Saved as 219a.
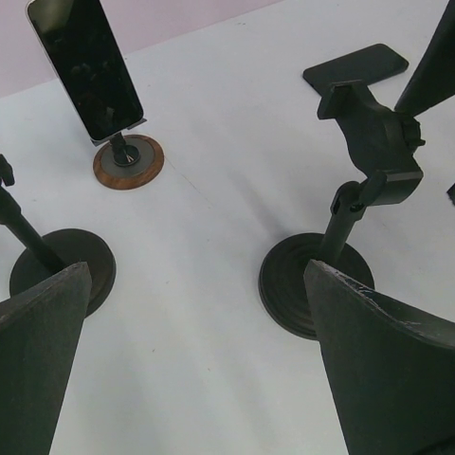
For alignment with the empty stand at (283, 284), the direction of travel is right.
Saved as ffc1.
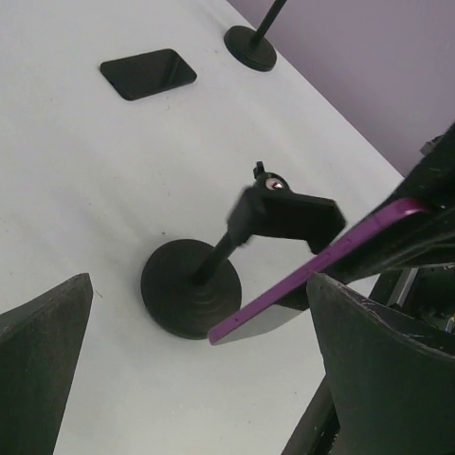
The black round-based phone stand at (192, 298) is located 244 mm from the end effector's fingertips.
